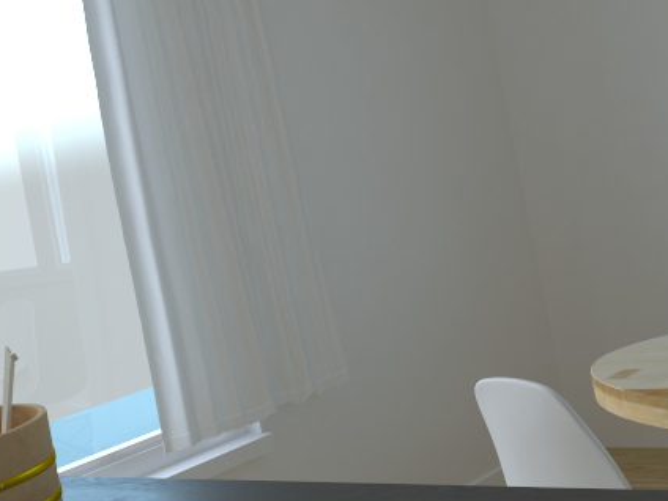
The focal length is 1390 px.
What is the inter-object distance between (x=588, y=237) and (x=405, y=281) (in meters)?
0.90

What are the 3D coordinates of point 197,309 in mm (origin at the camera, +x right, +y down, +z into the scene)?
(-390, 166, 4033)

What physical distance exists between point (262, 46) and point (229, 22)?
0.51ft

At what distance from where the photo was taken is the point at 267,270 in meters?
4.30

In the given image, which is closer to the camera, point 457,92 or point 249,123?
point 249,123

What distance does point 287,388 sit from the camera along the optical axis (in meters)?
4.31

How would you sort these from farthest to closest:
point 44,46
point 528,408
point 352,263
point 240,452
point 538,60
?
point 538,60
point 352,263
point 240,452
point 44,46
point 528,408

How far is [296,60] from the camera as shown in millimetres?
4623

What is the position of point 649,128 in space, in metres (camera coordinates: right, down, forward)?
(1.18, -0.46, 5.19)

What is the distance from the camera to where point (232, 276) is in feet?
13.6

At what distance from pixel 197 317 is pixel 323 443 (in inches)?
30.1

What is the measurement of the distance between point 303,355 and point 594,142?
167cm

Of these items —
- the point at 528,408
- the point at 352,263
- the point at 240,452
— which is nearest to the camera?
the point at 528,408

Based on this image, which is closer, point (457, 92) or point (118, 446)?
point (118, 446)

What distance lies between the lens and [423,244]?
506cm

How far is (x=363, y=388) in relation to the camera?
186 inches

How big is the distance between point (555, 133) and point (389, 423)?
1390mm

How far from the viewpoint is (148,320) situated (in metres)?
3.98

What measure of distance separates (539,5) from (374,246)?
1.27m

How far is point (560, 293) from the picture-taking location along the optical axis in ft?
18.3

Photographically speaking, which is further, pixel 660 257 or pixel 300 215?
pixel 660 257

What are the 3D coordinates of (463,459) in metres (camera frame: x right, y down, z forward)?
(0.46, 0.74, 5.12)

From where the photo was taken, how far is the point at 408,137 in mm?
5054
